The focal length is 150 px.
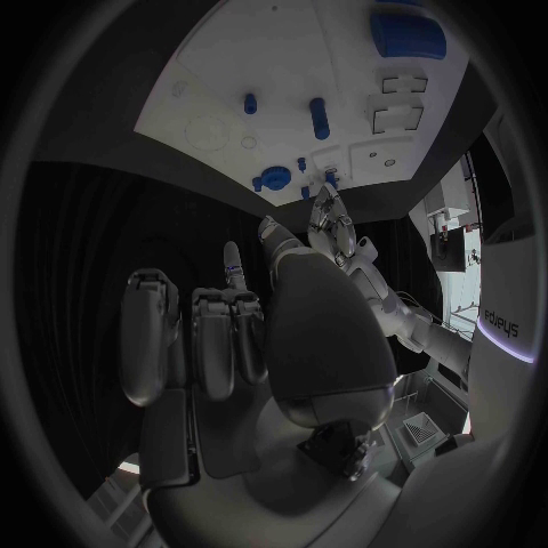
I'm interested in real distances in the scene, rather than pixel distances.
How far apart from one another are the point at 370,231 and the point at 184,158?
1.371 metres

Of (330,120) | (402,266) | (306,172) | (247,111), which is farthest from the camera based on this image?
(402,266)

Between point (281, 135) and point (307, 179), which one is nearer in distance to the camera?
point (281, 135)

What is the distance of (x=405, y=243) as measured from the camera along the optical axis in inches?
42.44

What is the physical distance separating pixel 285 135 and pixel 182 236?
27.45 inches

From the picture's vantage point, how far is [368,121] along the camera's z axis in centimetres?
14.6

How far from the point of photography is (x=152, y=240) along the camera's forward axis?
60.5cm

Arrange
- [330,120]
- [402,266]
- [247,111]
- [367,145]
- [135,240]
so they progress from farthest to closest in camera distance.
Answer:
[402,266]
[135,240]
[367,145]
[330,120]
[247,111]

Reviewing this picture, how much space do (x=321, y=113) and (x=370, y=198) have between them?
382 millimetres

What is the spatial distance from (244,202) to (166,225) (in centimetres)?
50.4

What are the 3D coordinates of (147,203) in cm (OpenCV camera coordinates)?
(-63.0, -28.7, 60.8)

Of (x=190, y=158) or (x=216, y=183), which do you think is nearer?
(x=190, y=158)

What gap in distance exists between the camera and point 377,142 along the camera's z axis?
176mm

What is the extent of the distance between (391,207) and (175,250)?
0.950 metres

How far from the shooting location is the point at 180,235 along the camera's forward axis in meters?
0.689

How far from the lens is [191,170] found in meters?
0.242

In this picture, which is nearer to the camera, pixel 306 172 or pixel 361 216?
pixel 306 172

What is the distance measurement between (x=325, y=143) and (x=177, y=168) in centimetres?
26.0

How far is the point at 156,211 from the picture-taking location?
62.9cm

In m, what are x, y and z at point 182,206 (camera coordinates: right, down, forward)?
(-0.470, -0.287, 0.708)

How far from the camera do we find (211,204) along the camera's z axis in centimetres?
78.3

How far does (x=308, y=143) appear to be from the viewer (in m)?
0.205

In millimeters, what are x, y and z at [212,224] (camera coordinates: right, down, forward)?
(-313, -214, 787)
